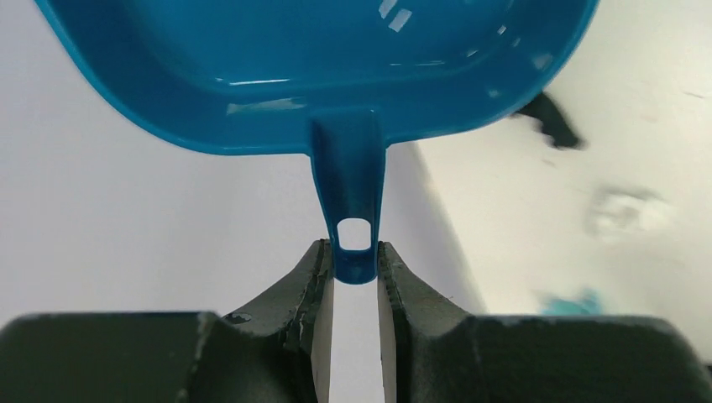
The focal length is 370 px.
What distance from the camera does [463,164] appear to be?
1.625ft

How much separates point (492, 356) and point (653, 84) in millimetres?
424

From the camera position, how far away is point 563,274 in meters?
0.45

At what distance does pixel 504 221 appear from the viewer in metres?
0.48

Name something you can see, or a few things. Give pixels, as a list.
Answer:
- dustpan (319, 75)

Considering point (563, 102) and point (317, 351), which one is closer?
point (317, 351)

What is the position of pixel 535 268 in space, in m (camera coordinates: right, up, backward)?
(0.222, -0.079, -0.476)

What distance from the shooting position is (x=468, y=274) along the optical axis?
547 millimetres

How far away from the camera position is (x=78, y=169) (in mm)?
372

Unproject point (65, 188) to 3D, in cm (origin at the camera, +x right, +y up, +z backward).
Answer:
(-31.0, 2.1, -36.7)

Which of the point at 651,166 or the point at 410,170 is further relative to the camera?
the point at 410,170

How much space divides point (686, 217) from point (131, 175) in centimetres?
57.7

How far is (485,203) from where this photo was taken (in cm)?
49.2

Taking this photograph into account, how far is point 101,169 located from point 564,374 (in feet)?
1.52

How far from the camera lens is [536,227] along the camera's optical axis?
0.46m

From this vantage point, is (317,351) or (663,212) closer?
(317,351)

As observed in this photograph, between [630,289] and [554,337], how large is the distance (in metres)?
0.48

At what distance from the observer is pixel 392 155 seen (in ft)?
1.81
